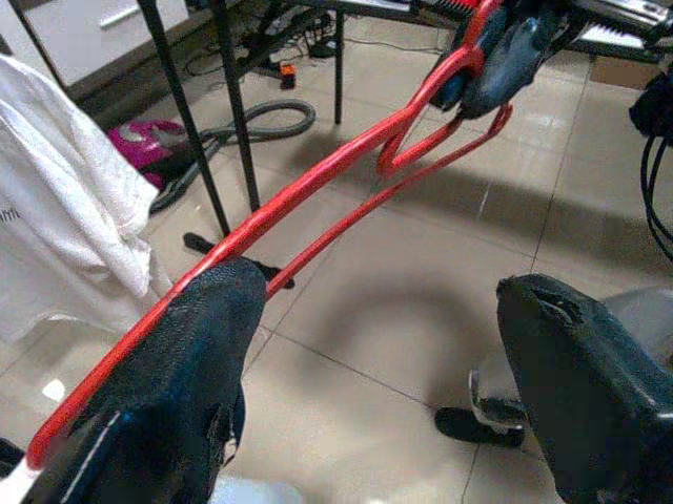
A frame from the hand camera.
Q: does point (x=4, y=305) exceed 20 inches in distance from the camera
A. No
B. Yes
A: B
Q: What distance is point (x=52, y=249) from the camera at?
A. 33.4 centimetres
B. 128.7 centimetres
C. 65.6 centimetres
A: C
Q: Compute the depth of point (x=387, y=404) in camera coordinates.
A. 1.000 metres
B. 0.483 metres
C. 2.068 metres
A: A
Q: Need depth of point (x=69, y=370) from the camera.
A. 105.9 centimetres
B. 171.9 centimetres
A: A
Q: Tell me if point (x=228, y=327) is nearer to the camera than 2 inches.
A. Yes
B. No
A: B
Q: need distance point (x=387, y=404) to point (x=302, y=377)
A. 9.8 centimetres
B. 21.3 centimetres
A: B
